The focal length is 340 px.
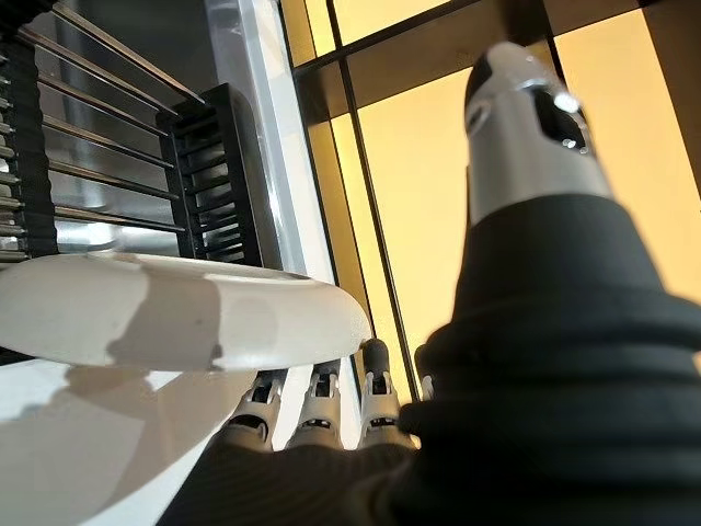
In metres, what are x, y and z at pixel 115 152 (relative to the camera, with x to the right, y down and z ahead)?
(-0.184, -0.092, 0.268)

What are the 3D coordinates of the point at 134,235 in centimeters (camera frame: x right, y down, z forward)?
(-16.4, -2.6, 26.0)

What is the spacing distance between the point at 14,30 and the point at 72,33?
49 mm

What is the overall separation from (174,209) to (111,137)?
6.9 centimetres

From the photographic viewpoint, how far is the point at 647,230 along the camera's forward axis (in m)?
0.357

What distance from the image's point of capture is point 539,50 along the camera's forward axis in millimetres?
381

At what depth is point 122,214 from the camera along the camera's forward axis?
10.24 inches

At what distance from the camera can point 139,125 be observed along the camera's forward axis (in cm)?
28.1

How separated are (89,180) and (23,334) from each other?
0.629ft

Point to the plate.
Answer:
(175,312)

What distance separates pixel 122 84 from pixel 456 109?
1.139 ft

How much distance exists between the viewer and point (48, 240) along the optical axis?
0.194 metres

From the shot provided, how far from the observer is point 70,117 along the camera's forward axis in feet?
0.791

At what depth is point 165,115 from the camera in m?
0.304

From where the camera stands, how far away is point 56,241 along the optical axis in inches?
7.82
